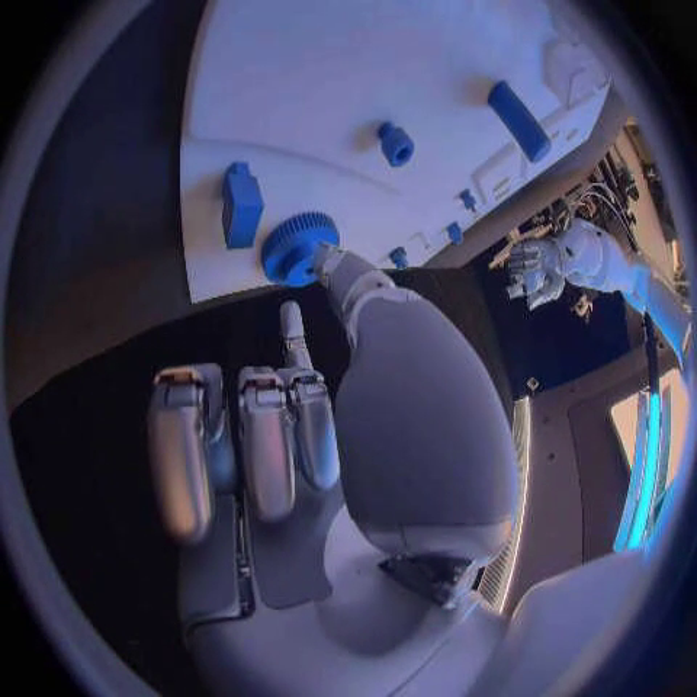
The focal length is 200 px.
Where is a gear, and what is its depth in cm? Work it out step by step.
Position in the image: (301, 247)
Endpoints: (275, 282), (322, 212)
Size in the image = sqrt((322 - 275)**2 + (282 - 212)**2) = 84 px
Real size ~ 5.3 cm
Distance from the camera = focal length * real size / size in the image = 200 * 5.3 / 84 = 12.6 cm
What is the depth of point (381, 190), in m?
0.120
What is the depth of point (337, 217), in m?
0.132
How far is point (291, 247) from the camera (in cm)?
11.9
